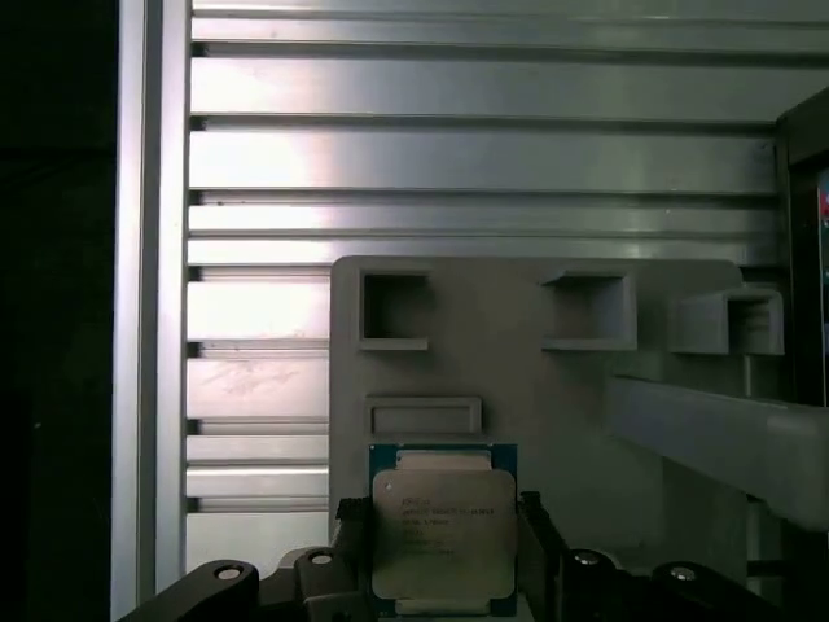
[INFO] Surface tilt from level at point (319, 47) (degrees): 0
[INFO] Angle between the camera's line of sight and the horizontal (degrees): 86
